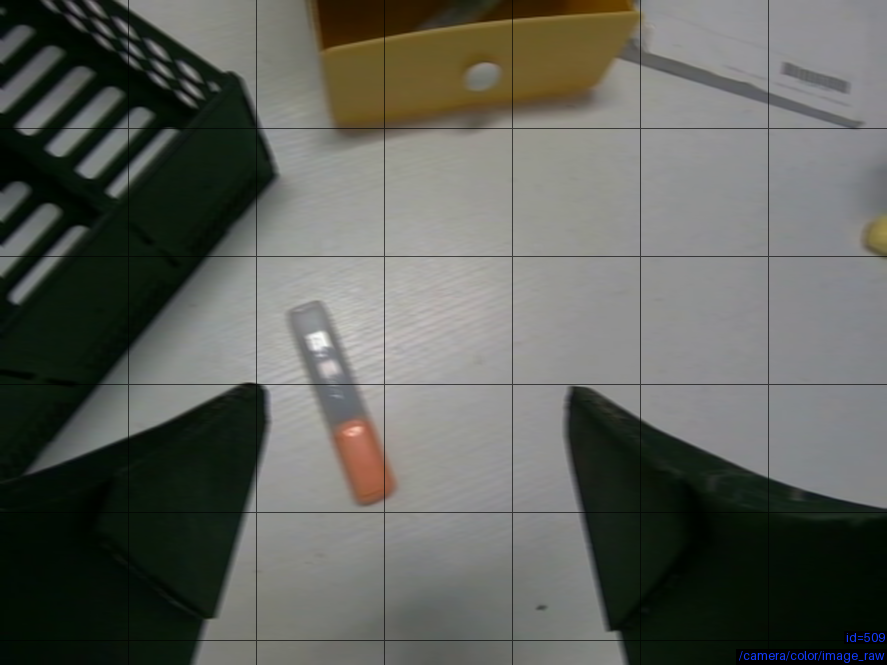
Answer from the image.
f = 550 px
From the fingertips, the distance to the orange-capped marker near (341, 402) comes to 0.165 m.
